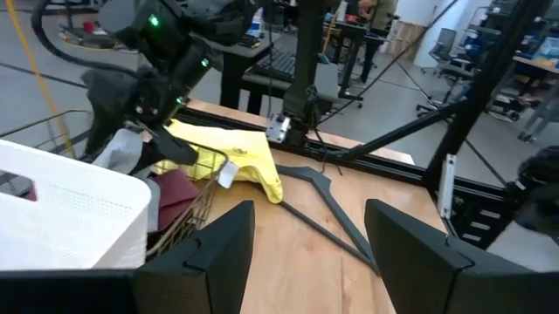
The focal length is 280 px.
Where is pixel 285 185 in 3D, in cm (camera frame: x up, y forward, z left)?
(-5.6, 61.6, -0.7)

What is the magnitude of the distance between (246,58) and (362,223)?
0.717 meters

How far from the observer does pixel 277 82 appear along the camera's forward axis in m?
1.025

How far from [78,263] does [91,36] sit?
15.920 feet

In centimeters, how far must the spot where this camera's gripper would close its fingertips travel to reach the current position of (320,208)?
47.6

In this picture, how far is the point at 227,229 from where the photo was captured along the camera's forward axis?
78 millimetres

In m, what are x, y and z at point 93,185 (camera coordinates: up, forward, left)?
(-0.020, 0.215, 0.145)

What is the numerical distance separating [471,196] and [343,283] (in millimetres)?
500

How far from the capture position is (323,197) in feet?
1.968

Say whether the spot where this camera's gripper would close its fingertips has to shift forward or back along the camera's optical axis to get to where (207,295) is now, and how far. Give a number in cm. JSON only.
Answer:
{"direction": "back", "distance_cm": 4.9}

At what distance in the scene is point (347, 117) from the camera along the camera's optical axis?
3.433 m

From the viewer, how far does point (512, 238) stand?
2.153 m

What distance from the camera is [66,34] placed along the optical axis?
393.5 cm

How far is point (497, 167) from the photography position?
3.088 metres

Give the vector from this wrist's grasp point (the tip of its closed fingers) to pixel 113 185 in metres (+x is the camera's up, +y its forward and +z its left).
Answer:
(0.000, 0.102, 0.137)

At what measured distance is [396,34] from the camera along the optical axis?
16.415 feet

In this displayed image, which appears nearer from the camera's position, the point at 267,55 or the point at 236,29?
the point at 236,29

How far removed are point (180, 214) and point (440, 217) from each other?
1.822 ft

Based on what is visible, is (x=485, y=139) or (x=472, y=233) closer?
(x=472, y=233)

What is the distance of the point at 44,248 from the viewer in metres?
0.257

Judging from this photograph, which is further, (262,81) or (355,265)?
(262,81)

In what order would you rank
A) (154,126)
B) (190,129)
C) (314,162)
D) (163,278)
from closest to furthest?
(163,278) → (154,126) → (190,129) → (314,162)

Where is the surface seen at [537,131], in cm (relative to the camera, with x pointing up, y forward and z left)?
(40.0, 392.3, -359.1)

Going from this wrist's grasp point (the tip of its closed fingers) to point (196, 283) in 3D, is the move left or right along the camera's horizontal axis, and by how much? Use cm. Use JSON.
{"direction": "left", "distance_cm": 2.7}

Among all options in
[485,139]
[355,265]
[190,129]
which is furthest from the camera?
[485,139]

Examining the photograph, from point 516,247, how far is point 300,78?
93.28 inches

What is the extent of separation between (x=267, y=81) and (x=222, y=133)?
0.463m
